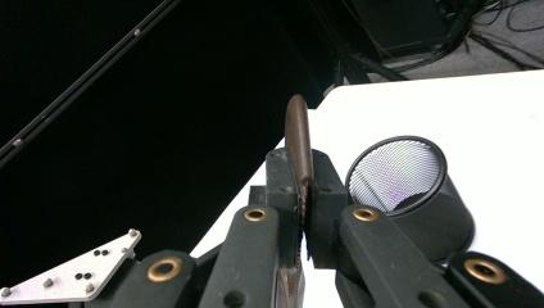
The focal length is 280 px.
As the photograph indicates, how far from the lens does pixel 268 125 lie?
4.704 ft

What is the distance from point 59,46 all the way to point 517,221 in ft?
4.017

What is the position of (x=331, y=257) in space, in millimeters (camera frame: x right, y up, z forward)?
(18, -31, 84)

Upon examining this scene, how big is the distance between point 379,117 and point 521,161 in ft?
0.681

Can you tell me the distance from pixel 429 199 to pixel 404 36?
1.523 m

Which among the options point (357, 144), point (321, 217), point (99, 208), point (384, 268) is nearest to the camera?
point (384, 268)

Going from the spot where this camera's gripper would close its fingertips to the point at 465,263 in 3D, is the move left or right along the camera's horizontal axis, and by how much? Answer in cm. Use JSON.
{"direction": "right", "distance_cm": 3.1}

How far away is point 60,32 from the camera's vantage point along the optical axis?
0.921 meters

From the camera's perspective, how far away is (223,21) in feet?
3.942

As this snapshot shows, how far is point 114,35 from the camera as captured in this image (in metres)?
0.995

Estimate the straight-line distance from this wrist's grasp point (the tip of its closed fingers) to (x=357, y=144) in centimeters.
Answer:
36.2

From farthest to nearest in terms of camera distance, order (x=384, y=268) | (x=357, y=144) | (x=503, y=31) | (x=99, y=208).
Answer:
1. (x=503, y=31)
2. (x=99, y=208)
3. (x=357, y=144)
4. (x=384, y=268)

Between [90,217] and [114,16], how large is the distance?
75.1 cm

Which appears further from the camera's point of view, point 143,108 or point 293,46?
point 293,46

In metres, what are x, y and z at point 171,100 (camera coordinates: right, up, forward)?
(-0.409, 0.220, 1.143)

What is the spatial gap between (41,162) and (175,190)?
474 millimetres

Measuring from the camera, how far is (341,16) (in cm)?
138.5

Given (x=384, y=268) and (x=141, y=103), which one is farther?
(x=141, y=103)

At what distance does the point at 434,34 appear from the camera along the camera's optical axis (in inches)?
54.77

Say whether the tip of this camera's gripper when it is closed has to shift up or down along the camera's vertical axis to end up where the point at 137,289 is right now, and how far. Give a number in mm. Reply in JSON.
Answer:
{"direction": "down", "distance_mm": 17}

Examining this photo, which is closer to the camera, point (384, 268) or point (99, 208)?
point (384, 268)

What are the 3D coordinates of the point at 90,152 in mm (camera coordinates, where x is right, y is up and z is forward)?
(-667, 8, 1023)

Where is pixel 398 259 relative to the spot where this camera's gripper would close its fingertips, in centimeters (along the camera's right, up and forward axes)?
(1.7, -1.4, -5.5)

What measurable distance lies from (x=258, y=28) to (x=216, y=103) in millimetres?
413

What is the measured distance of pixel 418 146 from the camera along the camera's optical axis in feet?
0.833

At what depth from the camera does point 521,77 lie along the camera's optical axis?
35.9cm

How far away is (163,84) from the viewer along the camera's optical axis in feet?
3.657
